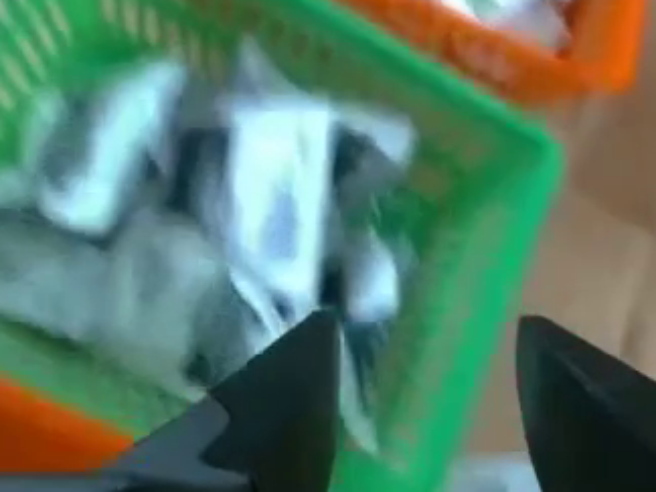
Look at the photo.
The distance between the lens and point column 561, row 195 is 229mm.
Along the camera's viewing axis, point column 77, row 84 is 195mm out.
Measured from the camera, point column 331, row 270 is 177mm away.
For point column 537, row 213 versus point column 547, row 100, closer to the camera is point column 537, row 213.
From the lens, point column 106, row 252 is about 173mm away.
Point column 41, row 195 lies at roughly 174mm from the camera.
Straight-line distance, point column 331, row 270 to point column 547, row 100: 83mm.
